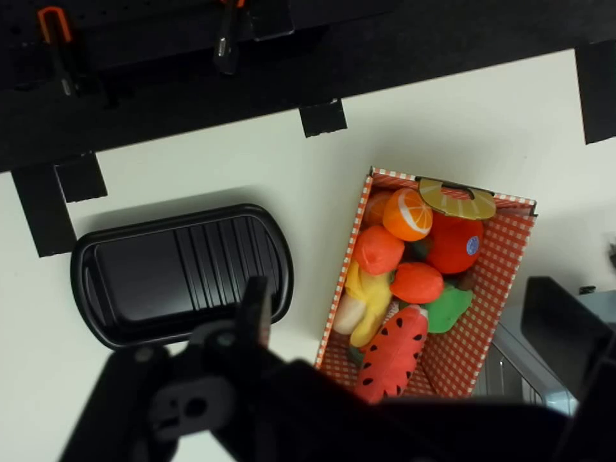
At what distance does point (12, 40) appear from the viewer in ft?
1.793

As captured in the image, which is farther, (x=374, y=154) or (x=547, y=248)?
(x=547, y=248)

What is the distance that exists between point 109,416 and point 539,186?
582mm

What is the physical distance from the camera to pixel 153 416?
0.094m

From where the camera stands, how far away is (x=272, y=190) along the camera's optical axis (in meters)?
0.558

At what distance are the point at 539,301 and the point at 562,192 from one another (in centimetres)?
49.1

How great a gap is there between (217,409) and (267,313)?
1.34 inches

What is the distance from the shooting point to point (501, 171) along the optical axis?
562 mm

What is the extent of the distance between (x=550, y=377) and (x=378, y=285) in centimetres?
18.7

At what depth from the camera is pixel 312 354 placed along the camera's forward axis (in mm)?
617

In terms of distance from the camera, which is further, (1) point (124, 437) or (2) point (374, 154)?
(2) point (374, 154)

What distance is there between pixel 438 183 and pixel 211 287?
11.88 inches

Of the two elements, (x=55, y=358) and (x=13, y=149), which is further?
(x=13, y=149)

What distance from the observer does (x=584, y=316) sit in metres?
0.128

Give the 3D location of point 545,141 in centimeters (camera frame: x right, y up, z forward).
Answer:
(27.8, 10.5, 55.5)

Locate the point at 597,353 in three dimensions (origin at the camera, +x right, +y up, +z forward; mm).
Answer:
(72, -31, 119)

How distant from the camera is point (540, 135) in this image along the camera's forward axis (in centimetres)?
55.3

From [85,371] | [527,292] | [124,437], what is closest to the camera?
[124,437]

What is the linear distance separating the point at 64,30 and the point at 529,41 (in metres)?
1.129

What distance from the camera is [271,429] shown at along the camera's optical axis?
0.095m

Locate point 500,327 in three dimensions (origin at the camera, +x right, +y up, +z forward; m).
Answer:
(0.213, -0.107, 0.522)

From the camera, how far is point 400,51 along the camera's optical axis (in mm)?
1227

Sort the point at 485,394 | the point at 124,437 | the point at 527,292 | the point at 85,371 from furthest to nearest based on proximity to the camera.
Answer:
1. the point at 85,371
2. the point at 485,394
3. the point at 527,292
4. the point at 124,437
